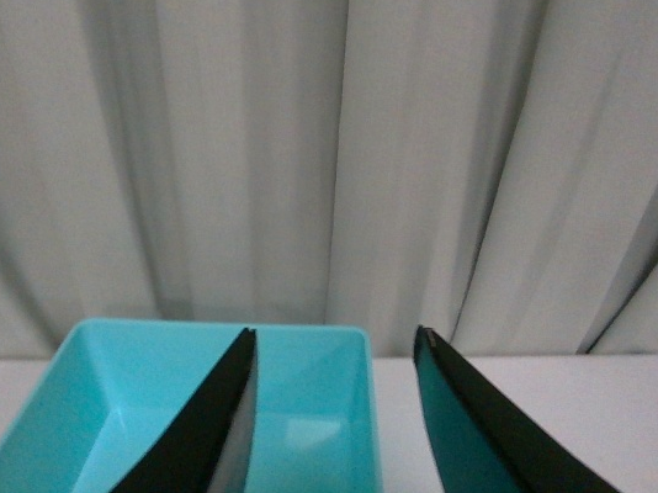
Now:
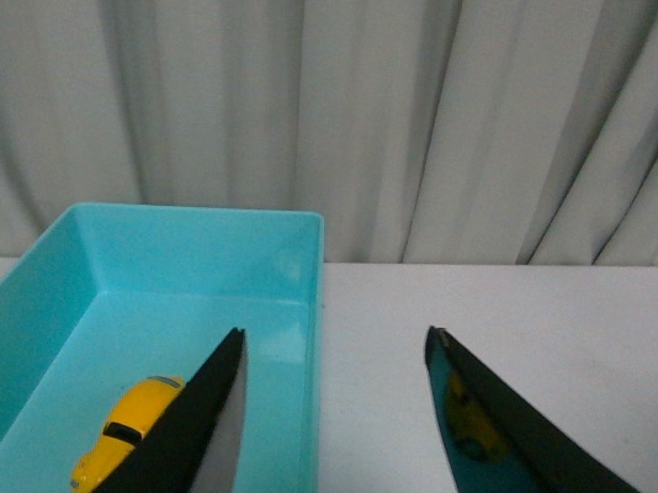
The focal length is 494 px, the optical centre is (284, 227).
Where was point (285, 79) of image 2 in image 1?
[318, 174]
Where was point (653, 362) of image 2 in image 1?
out of view
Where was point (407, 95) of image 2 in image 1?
[460, 189]
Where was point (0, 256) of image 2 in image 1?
[1, 360]
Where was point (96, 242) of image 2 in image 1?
[107, 359]
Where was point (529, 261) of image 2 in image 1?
[590, 349]
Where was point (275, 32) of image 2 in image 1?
[307, 125]
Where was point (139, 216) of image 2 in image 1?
[155, 333]
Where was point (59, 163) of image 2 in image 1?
[62, 266]
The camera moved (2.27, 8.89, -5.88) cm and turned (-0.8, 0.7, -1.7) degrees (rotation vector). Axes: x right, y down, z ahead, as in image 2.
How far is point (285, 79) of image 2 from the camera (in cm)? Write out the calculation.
In image 1: (318, 174)
Lens distortion: small
With the camera's turn undone = (318, 174) rotated by (0.8, -0.7, 1.7) degrees = (314, 168)
Parallax in y = 168 - 79 = 89 px
Pixels from centre = 168 - 227 = -59 px
Depth = (focal length × move down - pixels from centre × move ahead) / parallax = (494 × 8.89 - (-59) × (-5.88)) / 89 = (4391.66 - 346.92) / 89 = 4044.74 / 89 = 45.4 cm
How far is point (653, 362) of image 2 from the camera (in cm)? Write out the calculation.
In image 1: out of view, so can't triangulate
Estimated depth ≈ 44.6 cm
